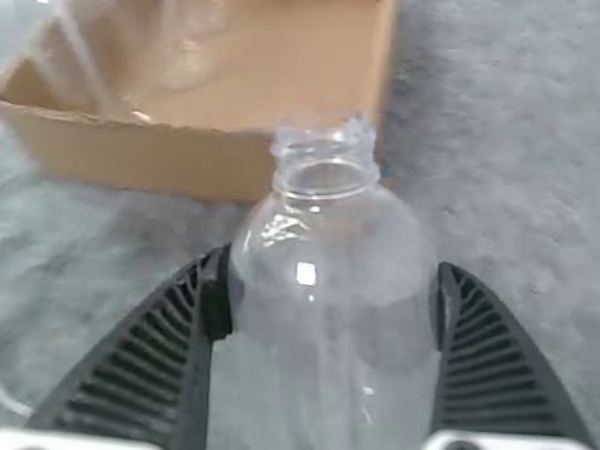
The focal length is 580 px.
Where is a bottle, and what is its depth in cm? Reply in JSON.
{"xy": [333, 266], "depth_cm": 11.7}
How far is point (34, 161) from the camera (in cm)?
29.2
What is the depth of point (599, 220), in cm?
27.7
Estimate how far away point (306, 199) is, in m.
0.12
